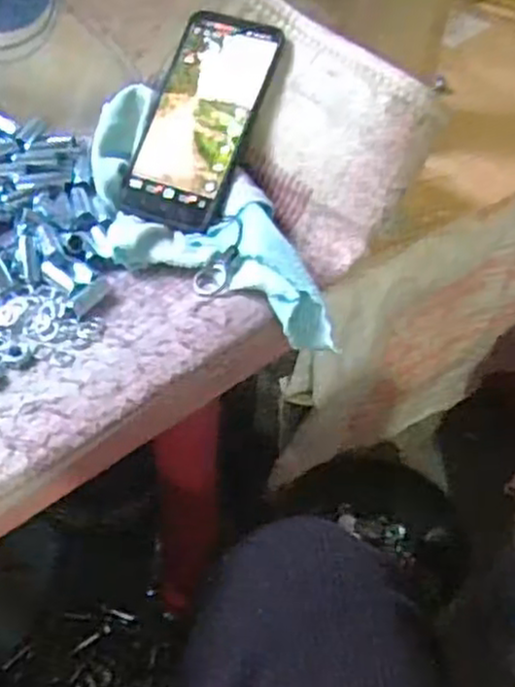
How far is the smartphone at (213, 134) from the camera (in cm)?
53.5
